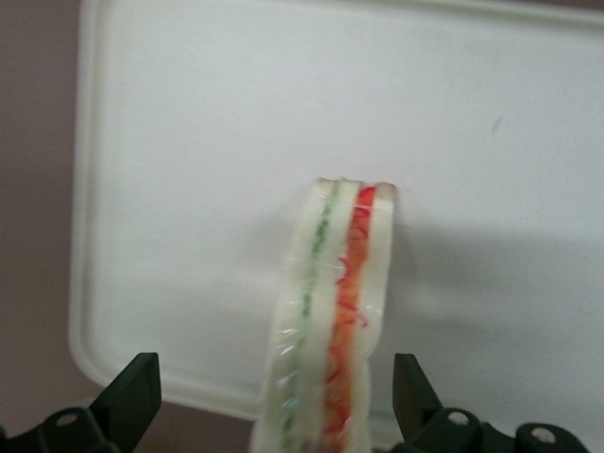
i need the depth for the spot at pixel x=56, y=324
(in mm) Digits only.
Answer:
283
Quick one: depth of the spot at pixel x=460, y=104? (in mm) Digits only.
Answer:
220
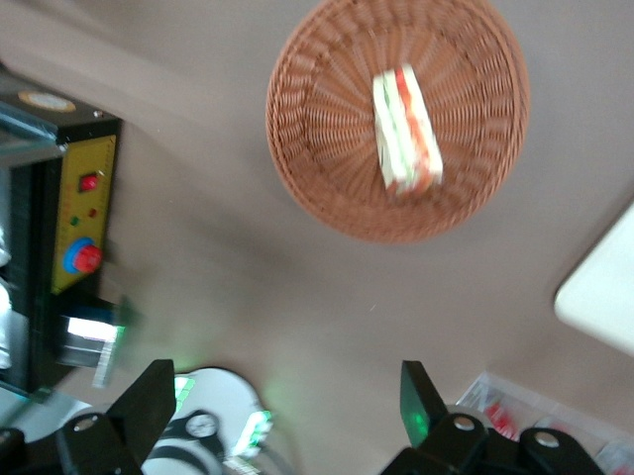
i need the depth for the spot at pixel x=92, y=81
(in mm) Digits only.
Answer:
533
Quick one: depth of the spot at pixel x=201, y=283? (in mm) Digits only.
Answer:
634
